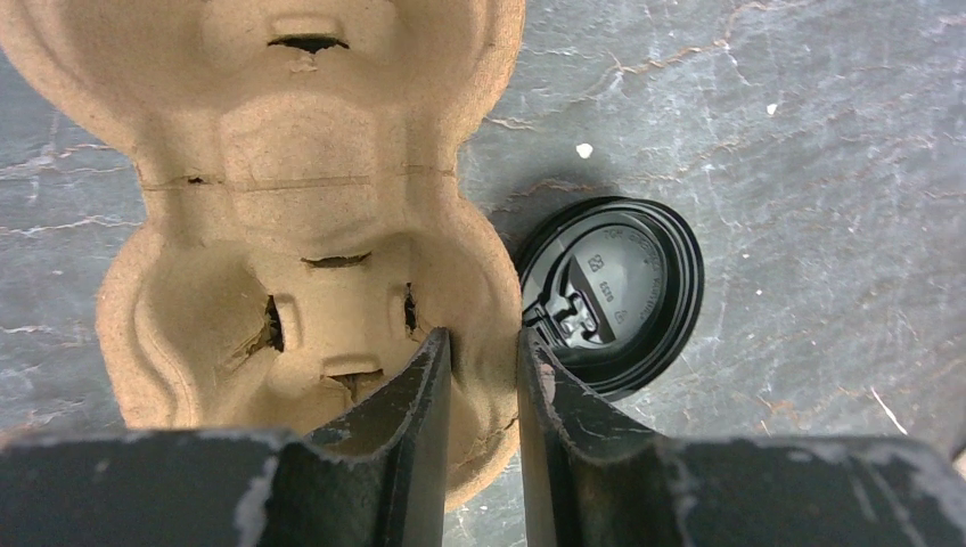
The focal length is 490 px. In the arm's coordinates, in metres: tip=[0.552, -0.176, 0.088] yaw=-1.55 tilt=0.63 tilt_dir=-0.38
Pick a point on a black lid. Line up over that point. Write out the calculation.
Black lid: pixel (608, 259)
Where the gripper would land: (484, 336)
Error right in the picture ≈ 0.070 m
Error up in the picture ≈ 0.005 m
Picture right, in the arm's axes = (cos(yaw), sin(yaw)) = (cos(-1.55), sin(-1.55)) = (0.021, -1.000)
Picture up, in the arm's axes = (-sin(yaw), cos(yaw)) = (1.000, 0.021)
Move = error right · picture right + error up · picture up = 0.070 · (0.021, -1.000) + 0.005 · (1.000, 0.021) = (0.006, -0.070) m
Target = tip + move = (0.552, -0.176) + (0.006, -0.070) = (0.558, -0.246) m
Distance to move = √(0.006² + (-0.070)²) = 0.070 m
Already lined up (within 0.02 m)? 0.070 ≥ 0.02, so no
